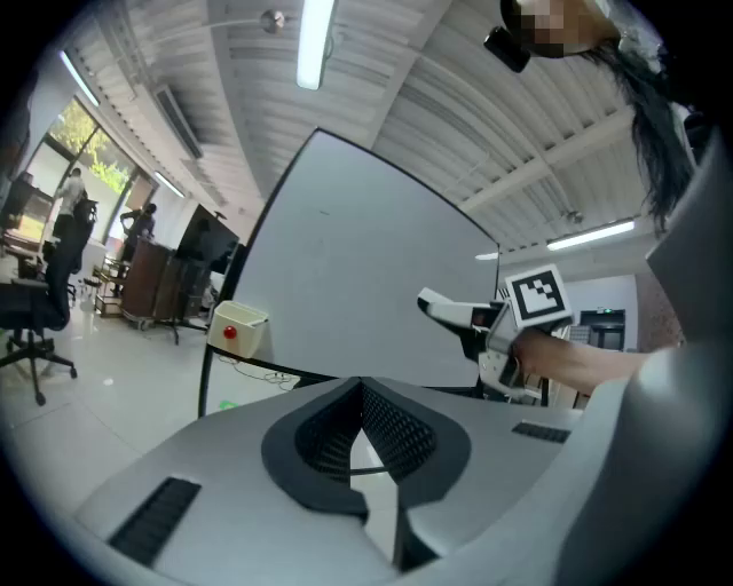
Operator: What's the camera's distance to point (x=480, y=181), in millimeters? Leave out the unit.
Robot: 1866
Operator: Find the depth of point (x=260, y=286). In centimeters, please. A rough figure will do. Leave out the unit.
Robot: 47
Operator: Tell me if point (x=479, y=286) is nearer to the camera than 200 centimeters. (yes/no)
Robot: Yes.
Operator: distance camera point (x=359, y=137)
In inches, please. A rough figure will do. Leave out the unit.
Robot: 67
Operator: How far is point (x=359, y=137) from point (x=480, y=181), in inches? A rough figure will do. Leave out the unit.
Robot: 67
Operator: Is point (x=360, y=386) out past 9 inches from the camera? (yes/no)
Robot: No.
